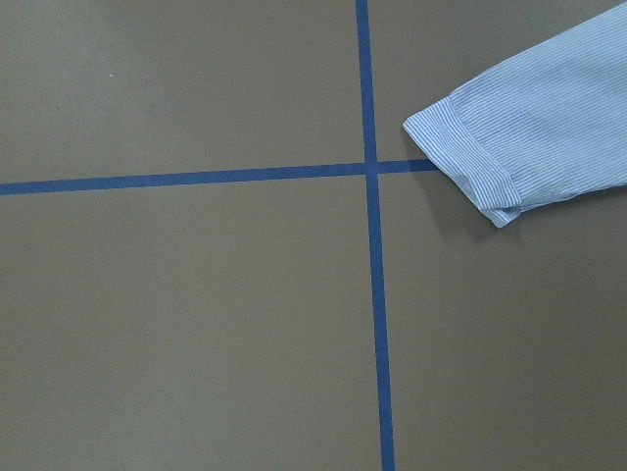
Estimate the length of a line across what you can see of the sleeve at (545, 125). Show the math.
Physical span: about 12.2 cm
Edges: (512, 58), (578, 193)
Apparent span = sqrt((578 - 512)^2 + (193 - 58)^2) = 150 px
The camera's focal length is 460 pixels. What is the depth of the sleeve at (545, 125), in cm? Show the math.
Distance from the camera = focal length * physical span / apparent span = 460 * 12.2 / 150 = 37.4 cm
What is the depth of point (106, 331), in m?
0.38
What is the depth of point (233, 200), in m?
0.38
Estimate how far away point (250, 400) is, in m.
0.36
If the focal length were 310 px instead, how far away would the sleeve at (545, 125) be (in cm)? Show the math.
Distance from the camera = focal length * physical span / apparent span = 310 * 12.2 / 150 = 25.2 cm
